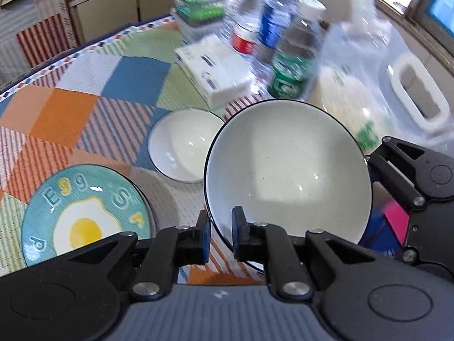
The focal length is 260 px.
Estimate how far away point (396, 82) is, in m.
0.24
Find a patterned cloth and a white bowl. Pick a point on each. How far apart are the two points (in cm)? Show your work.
Patterned cloth: at (91, 107), depth ≈ 43.5 cm
White bowl: at (181, 139), depth ≈ 38.4 cm
Difference in the image plane ≈ 19.4 cm
Depth difference = 43.5 − 38.4 = 5.1 cm
Total distance = √(difference in the image plane² + depth difference²) = √(19.4² + 5.1²) = 20.1 cm
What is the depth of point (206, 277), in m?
0.32
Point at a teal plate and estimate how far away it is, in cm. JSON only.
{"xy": [85, 203], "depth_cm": 32.6}
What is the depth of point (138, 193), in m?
0.32
